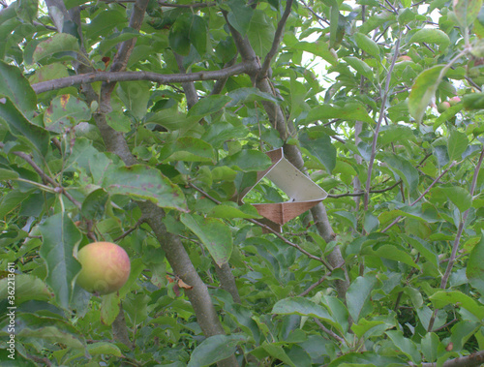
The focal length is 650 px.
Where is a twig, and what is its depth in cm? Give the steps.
Pixel: (140, 76)
Endpoints: (32, 86), (253, 67)
Size in pixels = √((253 − 32)² + (86 − 67)²) = 222 px
Physical size ≈ 32.1 cm
Depth = focal length × physical size ÷ size in pixels = 650 × 32.1 ÷ 222 = 94.0 cm
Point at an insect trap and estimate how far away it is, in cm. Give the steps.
Pixel: (289, 187)
Endpoints: (281, 231), (282, 148)
Size in pixels = √((282 − 281)² + (231 − 148)²) = 83 px
Physical size ≈ 13.2 cm
Depth = focal length × physical size ÷ size in pixels = 650 × 13.2 ÷ 83 = 103.4 cm
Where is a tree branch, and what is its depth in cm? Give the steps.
Pixel: (291, 153)
Endpoints: (226, 12), (344, 298)
Size in pixels = √((344 − 226)² + (298 − 12)²) = 309 px
Physical size ≈ 52.5 cm
Depth = focal length × physical size ÷ size in pixels = 650 × 52.5 ÷ 309 = 110.4 cm
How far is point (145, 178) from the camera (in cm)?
73.3
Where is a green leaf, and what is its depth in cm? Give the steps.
Pixel: (60, 255)
Endpoints: (57, 214), (64, 308)
Size in pixels = √((64 − 57)² + (308 − 214)²) = 94 px
Physical size ≈ 10.0 cm
Depth = focal length × physical size ÷ size in pixels = 650 × 10.0 ÷ 94 = 69.1 cm
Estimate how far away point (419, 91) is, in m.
0.63
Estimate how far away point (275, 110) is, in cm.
107.1
